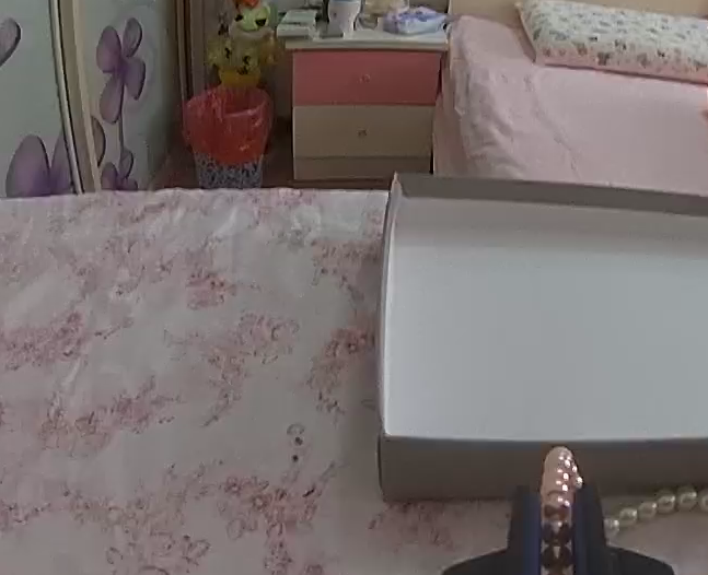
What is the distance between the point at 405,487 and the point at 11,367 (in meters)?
0.212

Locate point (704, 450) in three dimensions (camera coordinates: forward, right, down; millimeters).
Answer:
(215, 126, 60)

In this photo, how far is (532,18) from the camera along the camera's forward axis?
178.7 centimetres

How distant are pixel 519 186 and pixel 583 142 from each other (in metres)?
0.988

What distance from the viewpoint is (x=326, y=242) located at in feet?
1.291

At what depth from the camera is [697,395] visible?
0.906 feet

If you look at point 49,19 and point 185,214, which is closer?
point 185,214

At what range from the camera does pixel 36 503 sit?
0.242 meters

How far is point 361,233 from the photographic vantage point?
1.315 ft

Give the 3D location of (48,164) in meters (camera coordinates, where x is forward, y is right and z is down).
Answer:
(1.347, -0.682, -0.268)

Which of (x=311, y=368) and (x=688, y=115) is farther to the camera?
(x=688, y=115)

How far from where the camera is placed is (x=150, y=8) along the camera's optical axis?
178.5cm

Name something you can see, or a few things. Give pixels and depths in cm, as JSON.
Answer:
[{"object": "grey tray", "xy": [668, 445], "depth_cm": 21.3}]

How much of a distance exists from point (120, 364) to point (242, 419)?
0.074m

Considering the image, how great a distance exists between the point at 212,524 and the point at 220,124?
1724mm

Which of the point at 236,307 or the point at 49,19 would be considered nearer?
the point at 236,307

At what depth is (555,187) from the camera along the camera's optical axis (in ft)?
1.254

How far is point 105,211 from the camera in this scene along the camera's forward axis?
437 millimetres
